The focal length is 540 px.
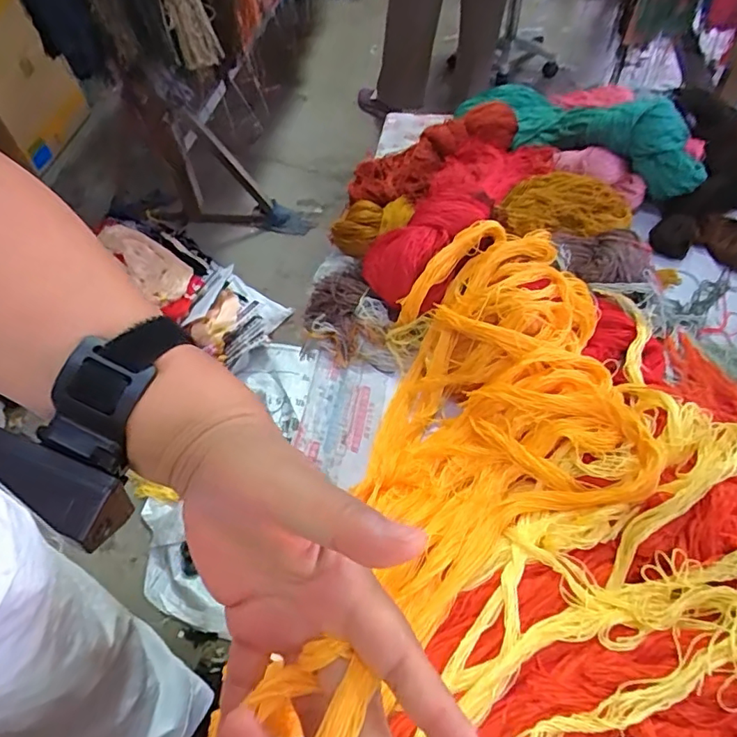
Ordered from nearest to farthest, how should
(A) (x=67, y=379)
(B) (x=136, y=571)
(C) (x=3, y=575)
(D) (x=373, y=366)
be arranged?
1. (A) (x=67, y=379)
2. (C) (x=3, y=575)
3. (D) (x=373, y=366)
4. (B) (x=136, y=571)

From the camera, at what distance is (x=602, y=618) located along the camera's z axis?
14.96 inches

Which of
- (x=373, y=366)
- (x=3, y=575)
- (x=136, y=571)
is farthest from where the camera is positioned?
(x=136, y=571)

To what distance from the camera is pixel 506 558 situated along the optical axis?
0.416 m

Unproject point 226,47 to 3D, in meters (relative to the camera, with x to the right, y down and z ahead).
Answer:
(-0.310, -0.699, 1.166)

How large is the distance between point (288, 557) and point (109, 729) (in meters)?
0.642

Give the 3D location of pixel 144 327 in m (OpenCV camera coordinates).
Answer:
(-0.106, -0.019, 0.255)

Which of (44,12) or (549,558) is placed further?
(44,12)

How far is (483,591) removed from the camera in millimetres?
405

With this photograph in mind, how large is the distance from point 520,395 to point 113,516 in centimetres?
33.1

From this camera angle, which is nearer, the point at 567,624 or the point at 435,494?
the point at 567,624

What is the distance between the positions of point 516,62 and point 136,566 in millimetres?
1704

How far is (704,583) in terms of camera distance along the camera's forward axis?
36.8 centimetres

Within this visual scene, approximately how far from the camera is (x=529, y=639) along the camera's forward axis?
0.378m

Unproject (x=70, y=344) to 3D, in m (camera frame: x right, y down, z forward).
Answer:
(-0.136, -0.011, 0.245)

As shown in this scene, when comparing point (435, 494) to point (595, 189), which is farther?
point (595, 189)

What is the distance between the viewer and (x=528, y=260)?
20.70 inches

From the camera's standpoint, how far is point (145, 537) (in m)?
1.173

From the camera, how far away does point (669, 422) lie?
421mm

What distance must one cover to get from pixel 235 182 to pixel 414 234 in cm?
110.0

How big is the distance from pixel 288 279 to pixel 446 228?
1.077m

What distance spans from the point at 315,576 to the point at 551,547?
264 mm

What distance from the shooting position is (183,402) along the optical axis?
242 millimetres
